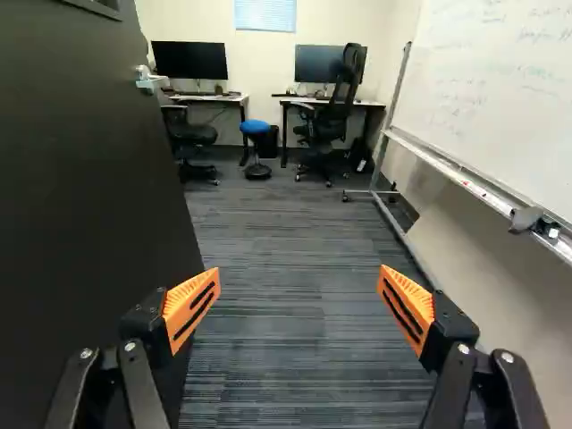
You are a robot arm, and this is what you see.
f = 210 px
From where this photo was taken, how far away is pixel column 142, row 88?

Along the camera's viewing axis, pixel column 142, row 88 is 20.9 inches out.

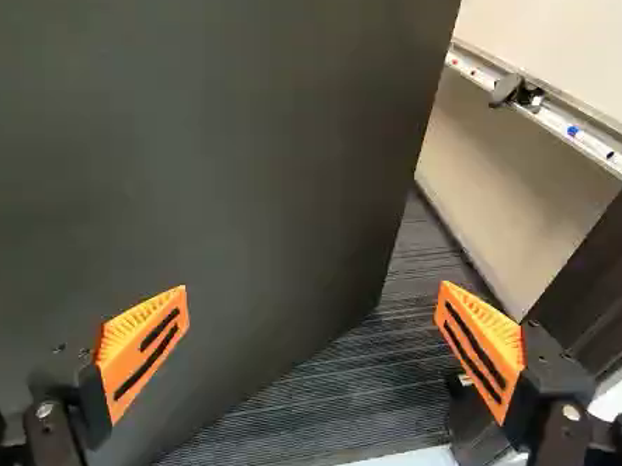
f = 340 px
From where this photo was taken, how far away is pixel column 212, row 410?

Along the camera's viewing axis, pixel column 212, row 410 is 34.6 inches out.

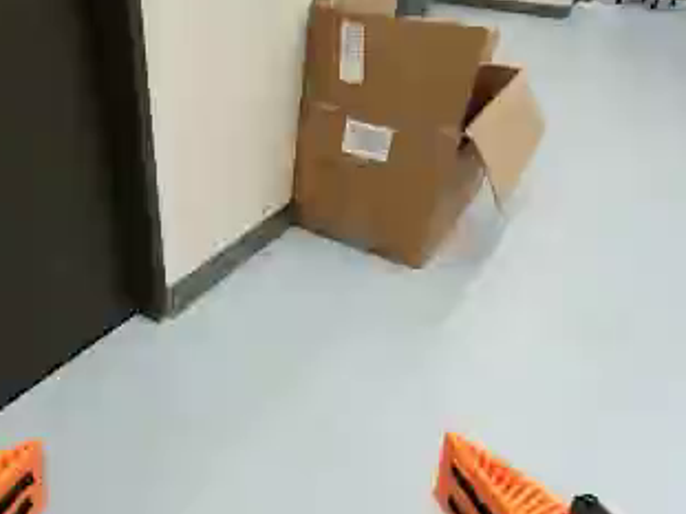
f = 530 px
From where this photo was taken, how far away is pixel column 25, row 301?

Along the camera's viewing axis, pixel column 25, row 301 is 41.9 inches out.

